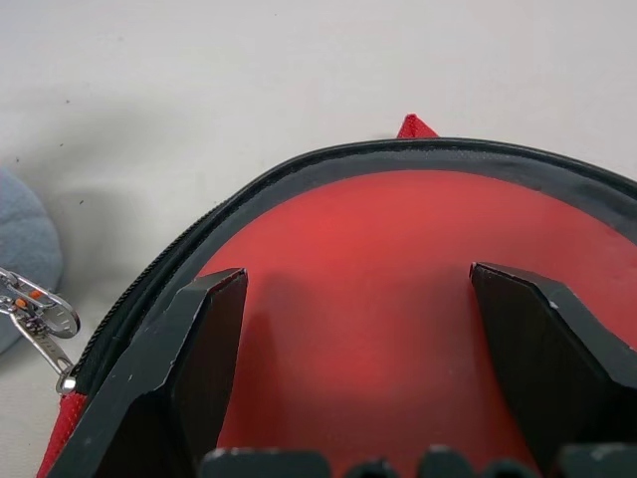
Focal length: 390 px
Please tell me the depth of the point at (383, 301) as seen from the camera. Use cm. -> 10.8 cm
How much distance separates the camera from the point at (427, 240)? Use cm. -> 11.8 cm
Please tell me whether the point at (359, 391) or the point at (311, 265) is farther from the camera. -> the point at (311, 265)
